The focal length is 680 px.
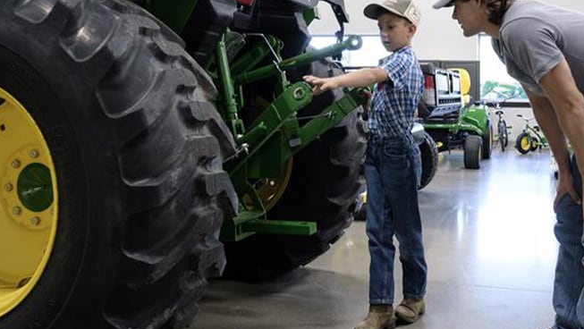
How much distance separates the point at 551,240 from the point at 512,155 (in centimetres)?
754

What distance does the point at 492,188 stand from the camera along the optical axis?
7.58 m

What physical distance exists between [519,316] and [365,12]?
158 cm

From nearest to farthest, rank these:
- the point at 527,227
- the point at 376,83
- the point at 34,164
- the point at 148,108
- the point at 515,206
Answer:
1. the point at 148,108
2. the point at 34,164
3. the point at 376,83
4. the point at 527,227
5. the point at 515,206

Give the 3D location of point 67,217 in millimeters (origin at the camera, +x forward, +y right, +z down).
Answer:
(1882, -611, 145)

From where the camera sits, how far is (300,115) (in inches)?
136

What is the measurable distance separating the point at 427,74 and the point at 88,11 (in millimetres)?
6154

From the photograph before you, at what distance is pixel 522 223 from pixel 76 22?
4403 millimetres

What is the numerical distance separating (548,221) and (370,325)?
325 cm

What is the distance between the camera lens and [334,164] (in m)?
3.38

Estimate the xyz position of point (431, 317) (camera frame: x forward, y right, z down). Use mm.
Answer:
(3142, 653, 718)

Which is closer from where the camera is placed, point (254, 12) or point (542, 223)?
point (254, 12)

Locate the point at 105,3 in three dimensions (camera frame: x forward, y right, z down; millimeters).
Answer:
(1961, -528, -456)

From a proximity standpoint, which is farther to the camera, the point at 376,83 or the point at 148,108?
the point at 376,83

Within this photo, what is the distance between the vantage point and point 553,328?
2716 mm

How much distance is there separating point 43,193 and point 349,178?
166cm

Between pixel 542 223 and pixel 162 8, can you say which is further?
pixel 542 223

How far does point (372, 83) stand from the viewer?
2.86 metres

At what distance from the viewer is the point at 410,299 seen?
314 centimetres

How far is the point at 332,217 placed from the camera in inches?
139

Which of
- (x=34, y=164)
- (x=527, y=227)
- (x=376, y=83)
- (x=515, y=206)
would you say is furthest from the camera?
(x=515, y=206)

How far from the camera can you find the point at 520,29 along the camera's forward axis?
2196 millimetres

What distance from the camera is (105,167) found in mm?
1818
